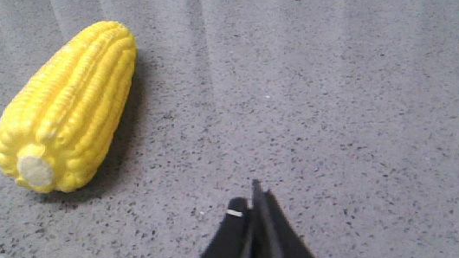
> the depth at the corn?
It's about 203 millimetres away.
> Which way should you move, and how far in each direction, so you point directly at the corn?
Shift 87 millimetres left and 1 millimetre up.
